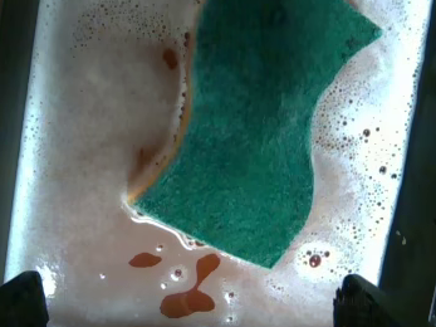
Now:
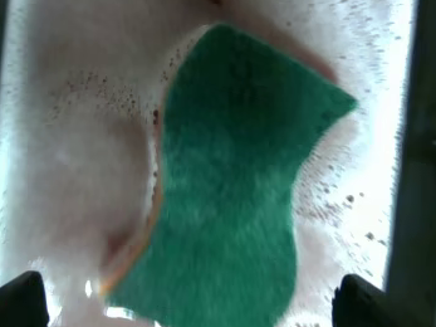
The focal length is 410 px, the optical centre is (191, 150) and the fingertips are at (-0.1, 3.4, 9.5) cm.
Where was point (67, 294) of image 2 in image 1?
[95, 205]
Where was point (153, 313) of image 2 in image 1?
[179, 220]
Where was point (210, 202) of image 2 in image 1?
[237, 117]
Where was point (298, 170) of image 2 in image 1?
[320, 97]
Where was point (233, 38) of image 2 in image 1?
out of view
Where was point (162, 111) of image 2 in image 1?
[194, 31]
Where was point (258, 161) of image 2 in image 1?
[284, 81]
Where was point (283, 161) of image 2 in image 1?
[307, 84]
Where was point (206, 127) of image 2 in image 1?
[237, 46]
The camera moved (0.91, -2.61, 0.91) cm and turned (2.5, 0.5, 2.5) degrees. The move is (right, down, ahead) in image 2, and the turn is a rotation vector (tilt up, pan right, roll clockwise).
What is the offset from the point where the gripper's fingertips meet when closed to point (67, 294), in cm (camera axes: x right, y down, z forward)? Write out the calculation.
Same point in image 1: (95, 205)
Lens distortion: small
Corrected for the turn = (95, 205) rotated by (-2.5, -0.5, -2.5) degrees = (93, 228)
Shift in y = 228 - 294 = -66 px
Pixels from centre = 228 - 150 = 78 px
Depth = (focal length * move down - pixels from centre * move ahead) / shift = (410 * (-2.61) - 78 * 0.91) / (-66) = (-1070.1 - 70.98) / (-66) = -1141.08 / (-66) = 17.3 cm
Right of the camera = (x - centre x) * depth / focal length = (67 - 191) * 17.3 / 410 = -5.2 cm
Down from the camera = (y - centre y) * depth / focal length = (294 - 150) * 17.3 / 410 = 6.1 cm
From the fingertips = (right, down, depth) - fingertips = (-5.2, 6.1, 17.3) - (-0.1, 3.4, 9.5) = (-5.1, 2.7, 7.8) cm
Between the fingers? no
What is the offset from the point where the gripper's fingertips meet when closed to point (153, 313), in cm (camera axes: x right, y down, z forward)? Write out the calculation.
Same point in image 1: (179, 220)
Lens distortion: small
Corrected for the turn = (179, 220) rotated by (-2.5, -0.5, -2.5) degrees = (179, 239)
Shift in y = 239 - 313 = -74 px
Pixels from centre = 239 - 150 = 89 px
Depth = (focal length * move down - pixels from centre * move ahead) / shift = (410 * (-2.61) - 89 * 0.91) / (-74) = (-1070.1 - 80.99) / (-74) = -1151.09 / (-74) = 15.6 cm
Right of the camera = (x - centre x) * depth / focal length = (153 - 191) * 15.6 / 410 = -1.4 cm
Down from the camera = (y - centre y) * depth / focal length = (313 - 150) * 15.6 / 410 = 6.2 cm
From the fingertips = (right, down, depth) - fingertips = (-1.4, 6.2, 15.6) - (-0.1, 3.4, 9.5) = (-1.3, 2.8, 6.1) cm
Between the fingers? no
